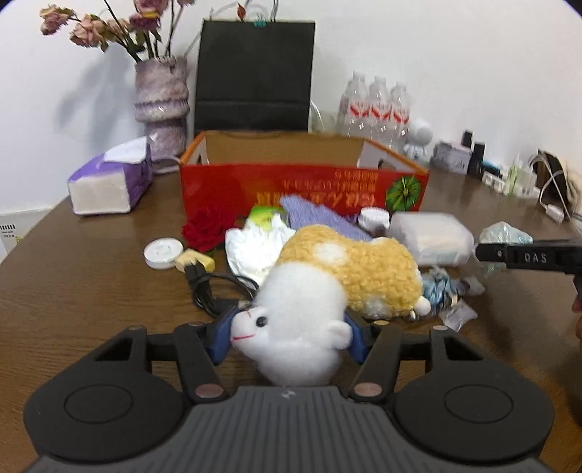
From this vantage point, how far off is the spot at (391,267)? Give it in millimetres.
158 mm
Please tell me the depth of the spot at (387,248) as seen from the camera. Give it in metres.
0.167 m
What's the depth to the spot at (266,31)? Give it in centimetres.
45.8 cm
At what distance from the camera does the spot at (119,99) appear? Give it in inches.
22.0 in
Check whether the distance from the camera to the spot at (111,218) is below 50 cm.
yes
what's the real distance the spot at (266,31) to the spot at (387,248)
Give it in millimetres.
563 mm
